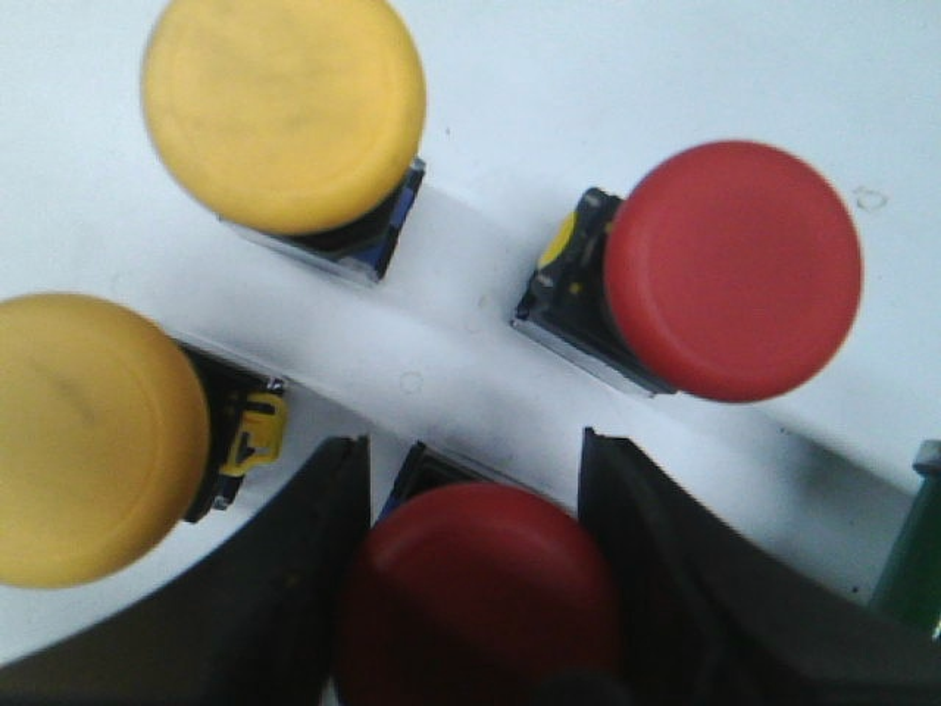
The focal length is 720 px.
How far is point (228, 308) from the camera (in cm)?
17.0
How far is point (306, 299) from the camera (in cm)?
17.2
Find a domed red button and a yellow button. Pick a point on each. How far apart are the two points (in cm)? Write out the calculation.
Domed red button: at (732, 261), depth: about 10.5 cm
Yellow button: at (285, 103), depth: about 9.9 cm
Gap in the image plane: about 6.7 cm
Depth gap = 10.5 - 9.9 = 0.6 cm
Straight-line distance = sqrt(gap in the image plane^2 + depth gap^2) = sqrt(6.7^2 + 0.6^2) = 6.7 cm
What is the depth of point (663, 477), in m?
0.108
